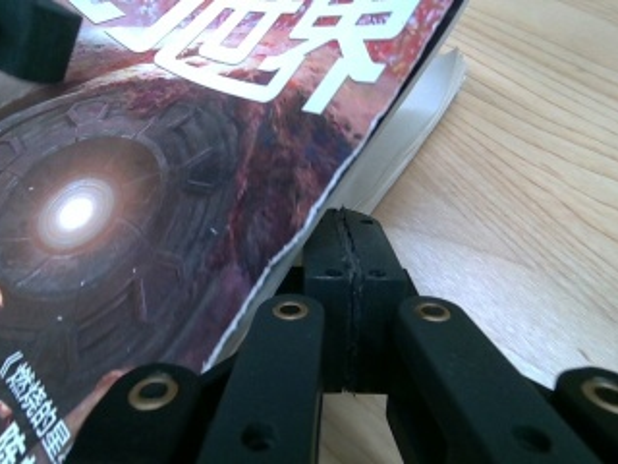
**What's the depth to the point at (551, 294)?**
10.6 centimetres

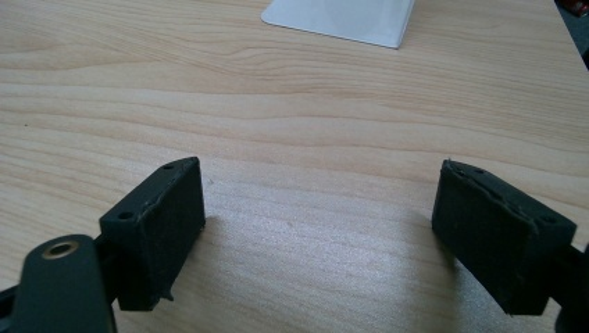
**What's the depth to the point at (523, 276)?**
6.1 centimetres

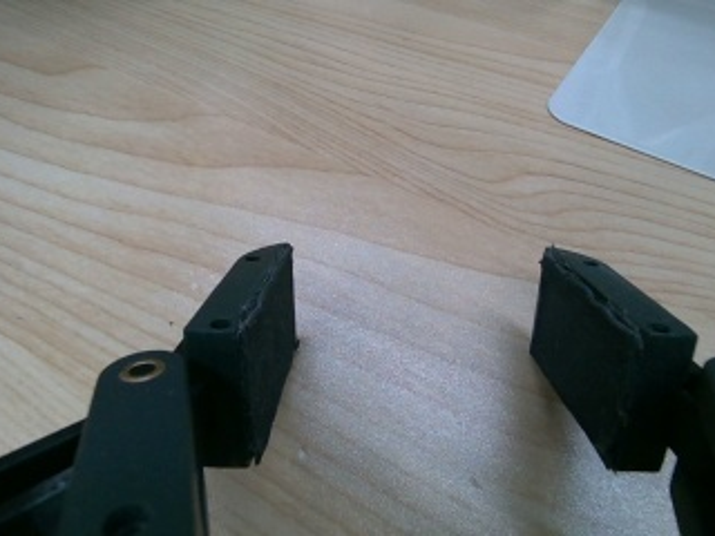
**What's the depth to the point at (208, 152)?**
14.4 centimetres

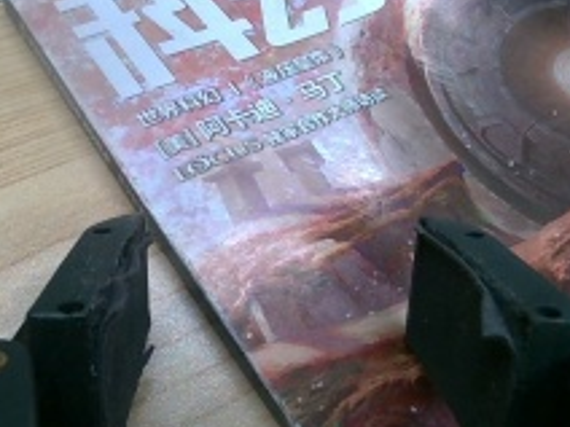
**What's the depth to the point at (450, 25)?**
16.6 centimetres

